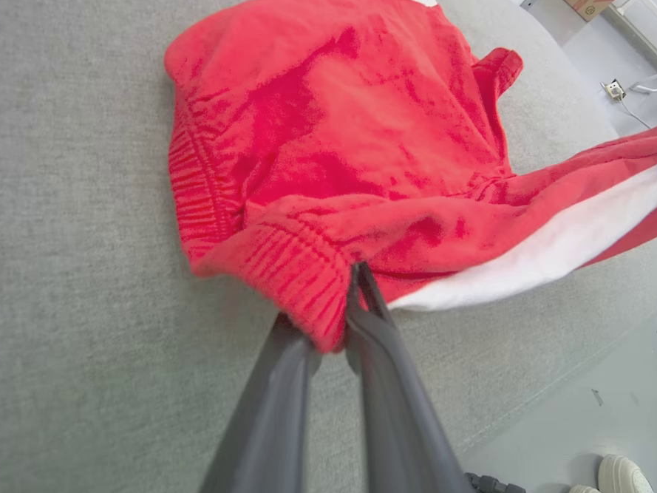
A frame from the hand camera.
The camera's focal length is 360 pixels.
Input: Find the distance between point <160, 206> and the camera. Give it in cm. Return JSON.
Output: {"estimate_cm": 14.6}
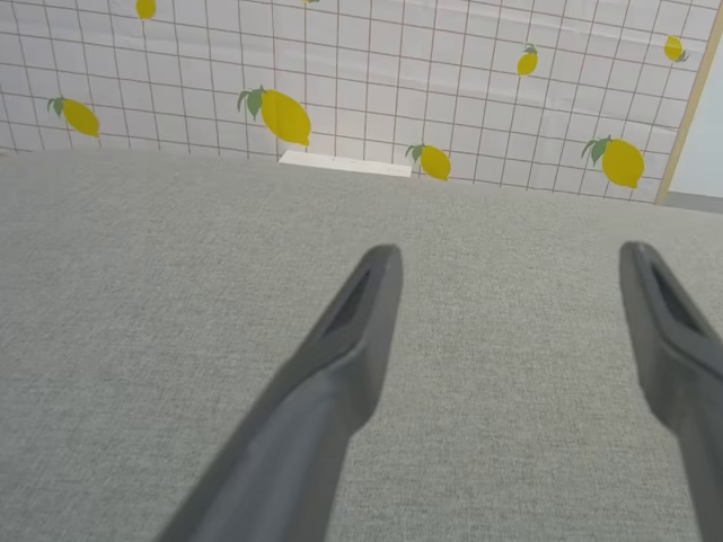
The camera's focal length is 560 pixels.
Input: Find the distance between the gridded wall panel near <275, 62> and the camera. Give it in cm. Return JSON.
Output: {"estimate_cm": 89.9}
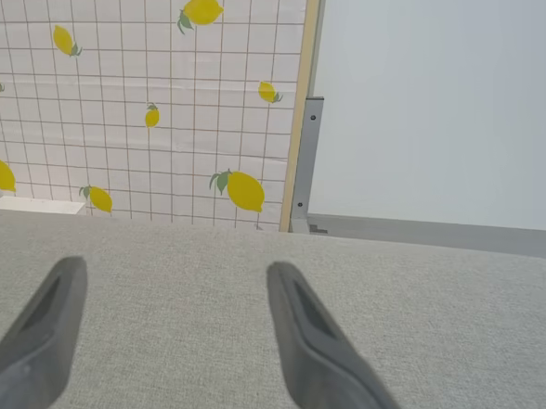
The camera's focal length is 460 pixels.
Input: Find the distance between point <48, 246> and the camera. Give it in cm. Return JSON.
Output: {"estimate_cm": 42.2}
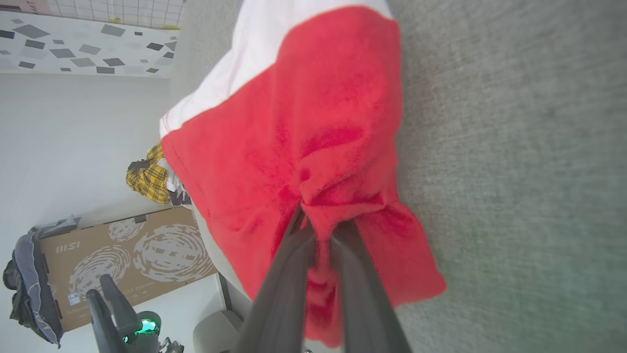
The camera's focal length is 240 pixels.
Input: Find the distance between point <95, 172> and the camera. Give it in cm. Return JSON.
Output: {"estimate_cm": 139.8}
